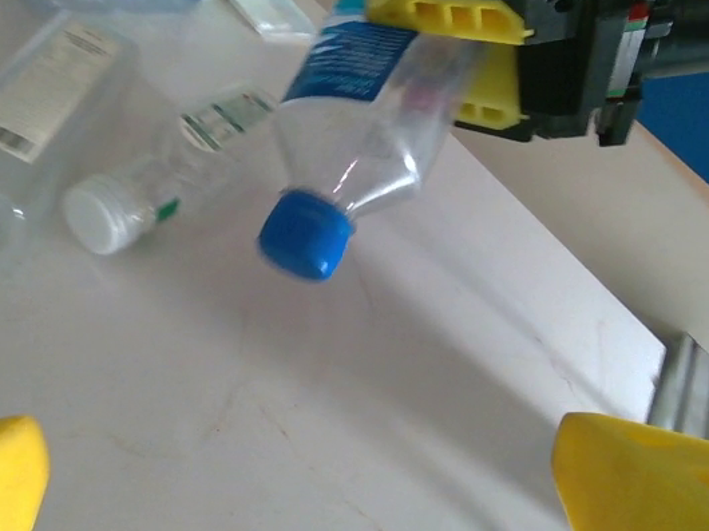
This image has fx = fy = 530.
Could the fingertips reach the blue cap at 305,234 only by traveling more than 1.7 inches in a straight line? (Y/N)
Y
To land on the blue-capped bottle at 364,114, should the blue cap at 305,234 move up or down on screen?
up
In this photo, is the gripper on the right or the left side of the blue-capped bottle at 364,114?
left
